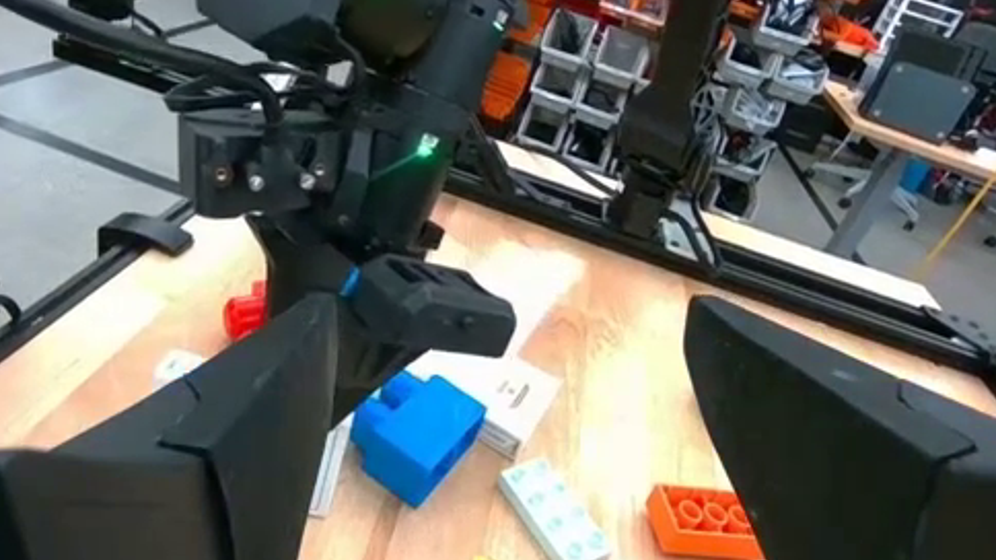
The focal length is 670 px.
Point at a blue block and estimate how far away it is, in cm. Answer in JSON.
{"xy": [414, 425], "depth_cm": 36.0}
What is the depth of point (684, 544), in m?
0.362
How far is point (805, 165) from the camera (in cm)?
397.1
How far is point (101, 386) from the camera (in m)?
0.363
